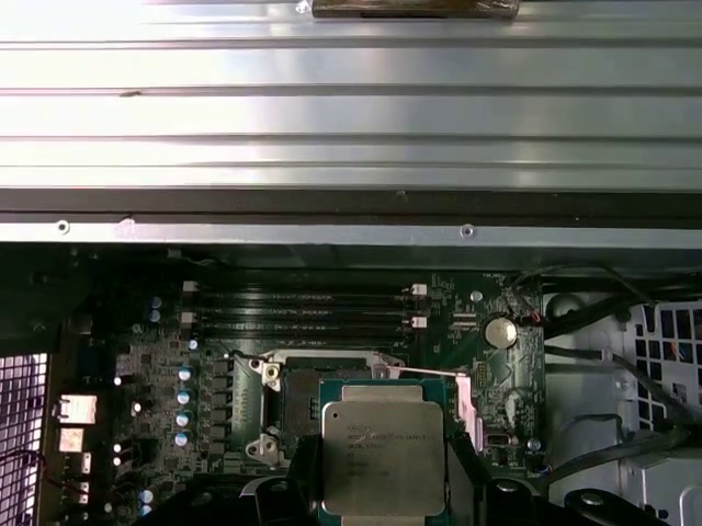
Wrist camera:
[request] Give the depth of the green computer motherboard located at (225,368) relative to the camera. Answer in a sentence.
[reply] The green computer motherboard located at (225,368) sits about 28 centimeters away.
